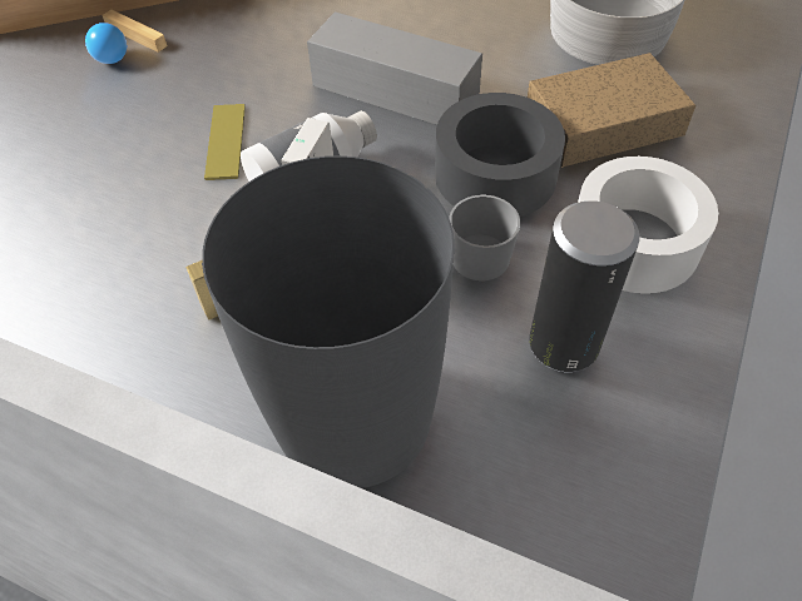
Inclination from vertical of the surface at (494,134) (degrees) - 0°
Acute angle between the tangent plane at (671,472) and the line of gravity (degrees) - 90°
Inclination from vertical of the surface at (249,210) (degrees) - 0°
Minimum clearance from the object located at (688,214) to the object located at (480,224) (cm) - 5 cm
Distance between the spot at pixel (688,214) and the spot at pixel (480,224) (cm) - 17 cm
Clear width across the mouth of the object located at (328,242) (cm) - 13 cm
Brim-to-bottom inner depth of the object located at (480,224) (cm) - 4 cm
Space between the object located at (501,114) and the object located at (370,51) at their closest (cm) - 1 cm
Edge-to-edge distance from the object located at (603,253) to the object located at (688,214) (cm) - 4 cm
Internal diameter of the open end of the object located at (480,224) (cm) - 5 cm
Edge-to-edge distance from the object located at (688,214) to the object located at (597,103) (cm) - 5 cm
